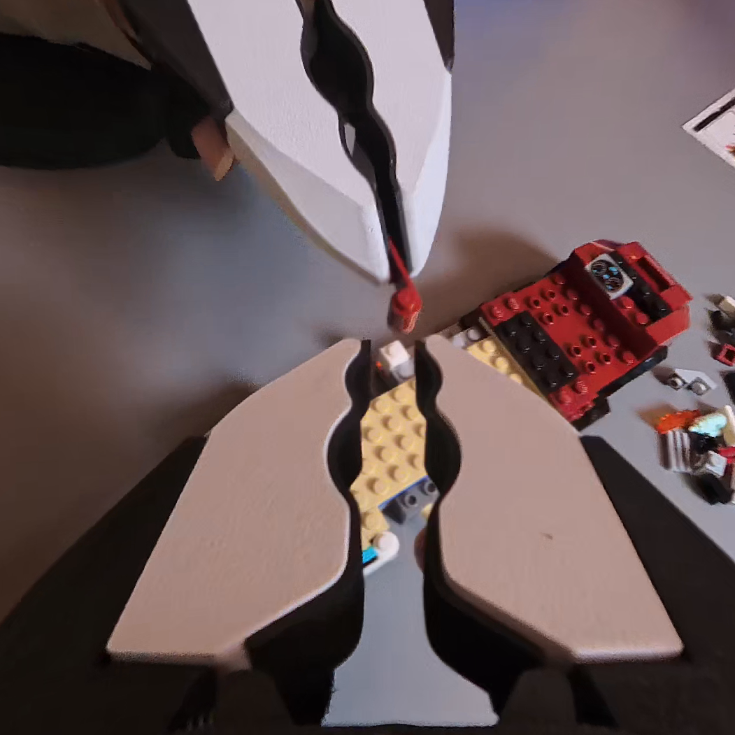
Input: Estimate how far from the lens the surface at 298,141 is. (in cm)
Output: 14.2 cm
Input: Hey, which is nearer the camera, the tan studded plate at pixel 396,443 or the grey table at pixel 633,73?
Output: the tan studded plate
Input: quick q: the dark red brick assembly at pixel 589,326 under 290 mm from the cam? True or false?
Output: true
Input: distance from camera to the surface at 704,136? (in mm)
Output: 309 mm
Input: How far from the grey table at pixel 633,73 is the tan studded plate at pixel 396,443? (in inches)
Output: 11.2 in
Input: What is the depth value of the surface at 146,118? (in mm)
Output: 263 mm
